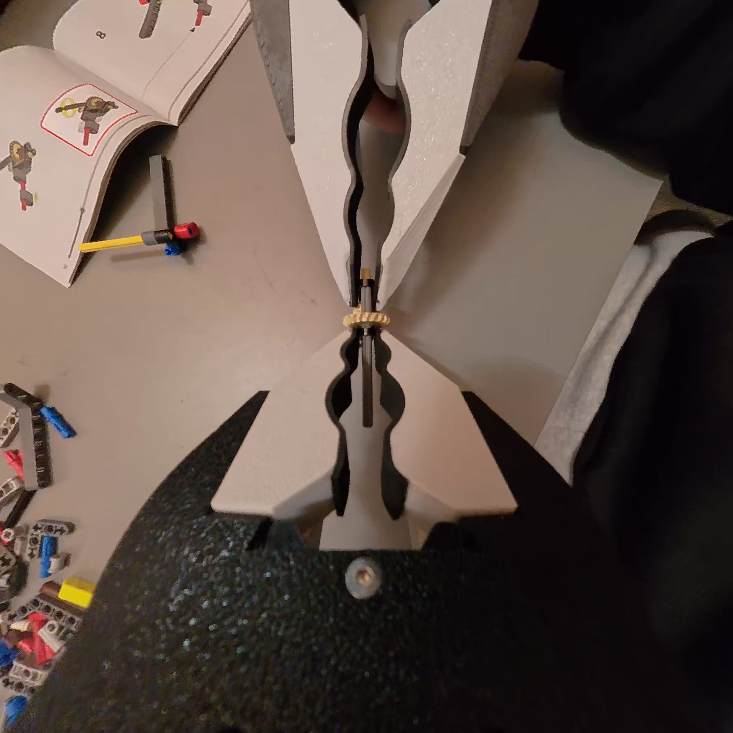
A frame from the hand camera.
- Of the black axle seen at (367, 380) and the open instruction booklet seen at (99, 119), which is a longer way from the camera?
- Probably the open instruction booklet.
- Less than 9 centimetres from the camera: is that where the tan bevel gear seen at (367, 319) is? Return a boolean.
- False
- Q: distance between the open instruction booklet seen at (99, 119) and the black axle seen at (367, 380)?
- Approximately 22.7 centimetres.
